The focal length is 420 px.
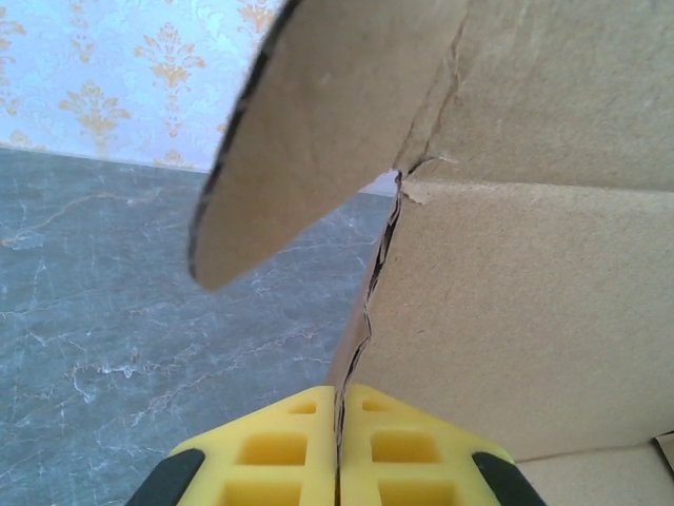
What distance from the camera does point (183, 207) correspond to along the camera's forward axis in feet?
1.25

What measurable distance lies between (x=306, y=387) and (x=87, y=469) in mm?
136

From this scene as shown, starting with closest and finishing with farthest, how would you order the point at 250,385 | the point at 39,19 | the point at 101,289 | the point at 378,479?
1. the point at 378,479
2. the point at 250,385
3. the point at 101,289
4. the point at 39,19

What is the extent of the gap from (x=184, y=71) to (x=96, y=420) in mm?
292

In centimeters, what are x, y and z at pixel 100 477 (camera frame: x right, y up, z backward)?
(-12.7, -12.3, -22.6)

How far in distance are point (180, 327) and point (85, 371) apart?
0.209 feet

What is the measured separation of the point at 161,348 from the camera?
0.28 meters

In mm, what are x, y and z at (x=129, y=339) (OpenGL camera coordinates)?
(-139, -59, -282)

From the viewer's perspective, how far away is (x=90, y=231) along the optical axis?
1.103 feet

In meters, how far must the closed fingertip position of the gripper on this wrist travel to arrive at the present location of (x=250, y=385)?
0.20

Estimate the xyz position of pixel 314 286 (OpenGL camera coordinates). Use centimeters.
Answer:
(-1.5, -2.7, -35.2)

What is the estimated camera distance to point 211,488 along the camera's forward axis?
0.181 ft

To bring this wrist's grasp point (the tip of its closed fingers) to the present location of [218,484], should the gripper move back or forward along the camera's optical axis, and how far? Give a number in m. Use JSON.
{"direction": "back", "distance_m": 0.037}

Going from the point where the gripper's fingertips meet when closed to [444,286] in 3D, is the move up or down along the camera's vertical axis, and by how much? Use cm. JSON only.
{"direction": "up", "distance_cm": 2.7}

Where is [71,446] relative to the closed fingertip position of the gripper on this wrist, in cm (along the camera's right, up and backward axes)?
(-14.9, -7.4, -13.8)

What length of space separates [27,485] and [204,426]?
91mm

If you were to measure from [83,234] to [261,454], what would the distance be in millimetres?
325

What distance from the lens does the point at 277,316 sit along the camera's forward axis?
323 millimetres

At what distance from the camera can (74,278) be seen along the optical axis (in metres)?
0.30

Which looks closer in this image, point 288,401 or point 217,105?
point 288,401

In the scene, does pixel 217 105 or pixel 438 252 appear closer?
pixel 438 252

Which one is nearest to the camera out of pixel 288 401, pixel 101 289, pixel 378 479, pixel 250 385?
pixel 378 479

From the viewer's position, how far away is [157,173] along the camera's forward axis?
1.320ft

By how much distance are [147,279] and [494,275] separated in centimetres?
28.3

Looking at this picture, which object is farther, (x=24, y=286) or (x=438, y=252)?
(x=24, y=286)

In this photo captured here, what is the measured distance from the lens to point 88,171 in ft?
1.25

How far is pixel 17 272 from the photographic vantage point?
0.30 meters
